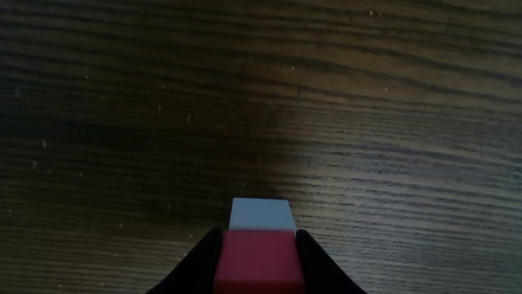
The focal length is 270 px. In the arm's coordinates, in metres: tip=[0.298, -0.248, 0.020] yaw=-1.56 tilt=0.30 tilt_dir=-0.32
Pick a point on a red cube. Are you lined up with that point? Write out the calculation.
Red cube: at (260, 263)
Spot straight below the gripper: (255, 245)
Gap right in the image: about 0.001 m
Gap up in the image: about 0.006 m, ignoring height (the point only appears below the landing spot because of the viewpoint)
Image right, in the arm's axes = (cos(yaw), sin(yaw)) = (cos(-1.56), sin(-1.56)) = (0.011, -1.000)
Image up, in the arm's axes = (-sin(yaw), cos(yaw)) = (1.000, 0.011)
Move = gap right * image right + gap up * image up = 0.001 * (0.011, -1.000) + 0.006 * (1.000, 0.011) = (0.006, -0.001) m
Target = tip + move = (0.298, -0.248) + (0.006, -0.001) = (0.304, -0.249) m
Length of the move = sqrt(0.006^2 + (-0.001)^2) = 0.006 m
Lined up (within 0.02 m)? 0.006 < 0.02, so yes
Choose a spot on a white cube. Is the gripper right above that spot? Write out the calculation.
White cube: at (261, 214)
Spot straight below the gripper: (255, 245)
Gap right in the image: about 0.003 m
Gap up in the image: about 0.007 m
Image right, in the arm's axes = (cos(yaw), sin(yaw)) = (cos(-1.56), sin(-1.56)) = (0.011, -1.000)
Image up, in the arm's axes = (-sin(yaw), cos(yaw)) = (1.000, 0.011)
Move = gap right * image right + gap up * image up = 0.003 * (0.011, -1.000) + 0.007 * (1.000, 0.011) = (0.007, -0.003) m
Target = tip + move = (0.298, -0.248) + (0.007, -0.003) = (0.305, -0.251) m
Length of the move = sqrt(0.007^2 + (-0.003)^2) = 0.008 m
Lined up (within 0.02 m)? 0.008 < 0.02, so yes
